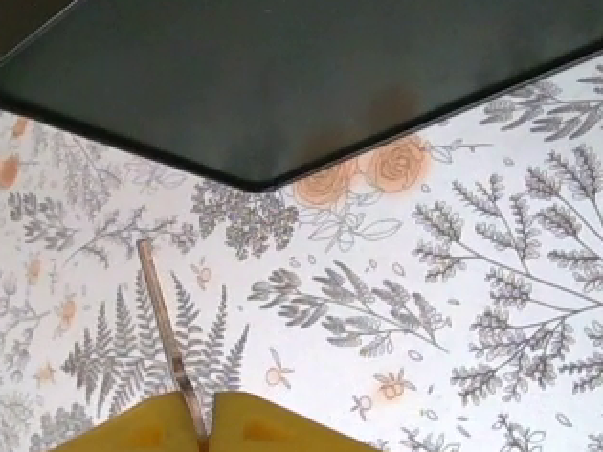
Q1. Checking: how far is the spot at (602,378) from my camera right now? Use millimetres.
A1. 277

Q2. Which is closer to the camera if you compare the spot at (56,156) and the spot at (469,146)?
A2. spot at (469,146)

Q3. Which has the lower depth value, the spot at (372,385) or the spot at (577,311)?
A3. spot at (577,311)

